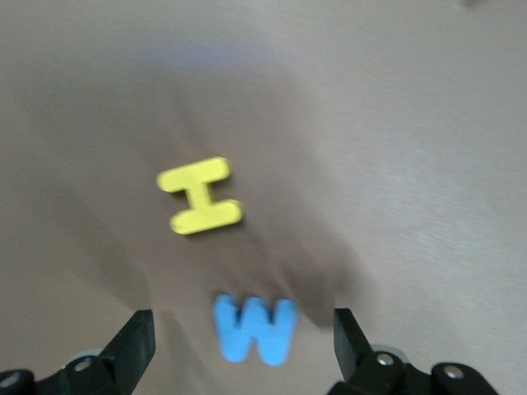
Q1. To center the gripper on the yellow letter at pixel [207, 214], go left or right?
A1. From what I can see, left.

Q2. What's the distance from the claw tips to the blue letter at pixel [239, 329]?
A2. 10 mm.

